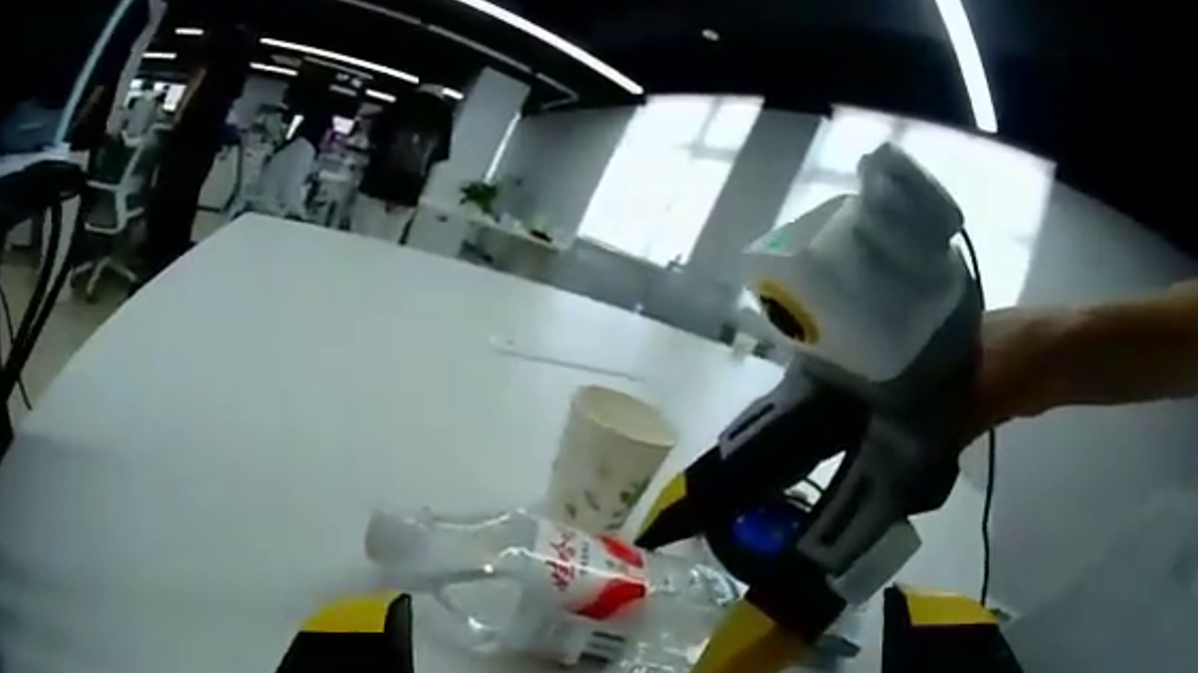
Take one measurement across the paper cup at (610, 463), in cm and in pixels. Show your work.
Real span ≈ 5.6 cm
Edges: (559, 446), (652, 477)
Span in pixels = sqrt((652 - 559)^2 + (477 - 446)^2) = 98 px
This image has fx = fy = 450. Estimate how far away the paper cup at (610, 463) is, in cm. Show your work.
Distance = focal length * real span / span in pixels = 450 * 5.6 / 98 = 25.7 cm
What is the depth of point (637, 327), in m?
1.153
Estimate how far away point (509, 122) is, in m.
4.589
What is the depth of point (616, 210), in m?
4.041
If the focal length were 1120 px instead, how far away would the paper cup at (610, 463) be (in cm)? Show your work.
Distance = focal length * real span / span in pixels = 1120 * 5.6 / 98 = 64.0 cm
